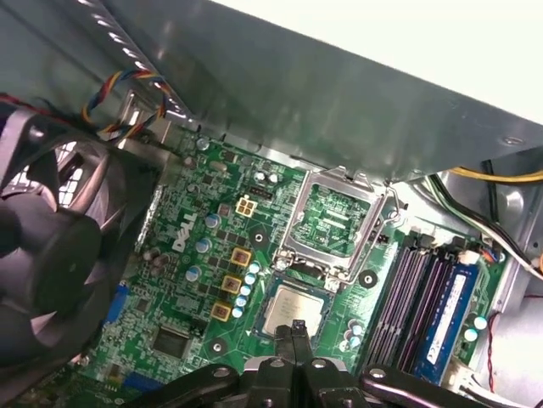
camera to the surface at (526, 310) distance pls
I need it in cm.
Approximately 22.4 cm.
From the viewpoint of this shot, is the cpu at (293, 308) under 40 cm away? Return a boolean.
True
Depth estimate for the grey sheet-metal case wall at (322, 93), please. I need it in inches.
Approximately 4.2 in.
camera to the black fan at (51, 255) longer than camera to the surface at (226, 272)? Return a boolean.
False
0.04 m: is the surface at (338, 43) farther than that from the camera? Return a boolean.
True
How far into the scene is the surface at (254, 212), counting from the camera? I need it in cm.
Approximately 21.7 cm.
